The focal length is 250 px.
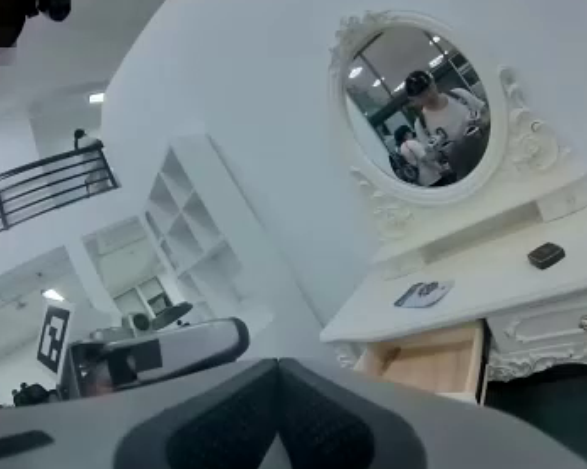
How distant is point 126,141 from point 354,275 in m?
2.638

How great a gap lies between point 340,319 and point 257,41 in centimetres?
122.9

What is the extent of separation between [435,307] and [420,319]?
0.048m

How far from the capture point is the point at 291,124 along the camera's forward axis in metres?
1.086

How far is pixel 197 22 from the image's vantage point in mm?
1163

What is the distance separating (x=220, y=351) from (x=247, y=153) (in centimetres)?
129.9

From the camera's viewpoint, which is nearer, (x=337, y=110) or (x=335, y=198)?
(x=337, y=110)

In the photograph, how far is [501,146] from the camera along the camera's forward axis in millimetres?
619

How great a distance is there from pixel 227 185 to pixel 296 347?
998mm

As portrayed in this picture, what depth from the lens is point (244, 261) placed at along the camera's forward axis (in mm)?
1339

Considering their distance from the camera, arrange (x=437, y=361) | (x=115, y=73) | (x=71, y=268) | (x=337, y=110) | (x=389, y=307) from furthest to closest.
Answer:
(x=71, y=268) > (x=115, y=73) > (x=337, y=110) > (x=389, y=307) > (x=437, y=361)

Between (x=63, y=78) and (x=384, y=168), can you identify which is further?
(x=63, y=78)

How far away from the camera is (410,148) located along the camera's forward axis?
82.6 centimetres

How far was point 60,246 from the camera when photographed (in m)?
2.262

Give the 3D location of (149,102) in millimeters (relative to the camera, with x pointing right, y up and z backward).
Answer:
(-1171, 1085, -1773)

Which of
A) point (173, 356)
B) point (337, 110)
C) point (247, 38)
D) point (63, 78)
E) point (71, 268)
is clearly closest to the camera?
point (173, 356)

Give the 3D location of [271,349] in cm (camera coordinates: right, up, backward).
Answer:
(-10.9, -59.0, -124.1)

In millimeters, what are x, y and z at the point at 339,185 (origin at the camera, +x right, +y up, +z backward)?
(195, 208, -1068)

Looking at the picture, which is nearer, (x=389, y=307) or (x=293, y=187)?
(x=389, y=307)

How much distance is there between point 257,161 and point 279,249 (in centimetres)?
51.0

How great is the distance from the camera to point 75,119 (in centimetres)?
309.6

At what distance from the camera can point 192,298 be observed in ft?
6.511

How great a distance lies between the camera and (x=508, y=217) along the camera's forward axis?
2.119 ft
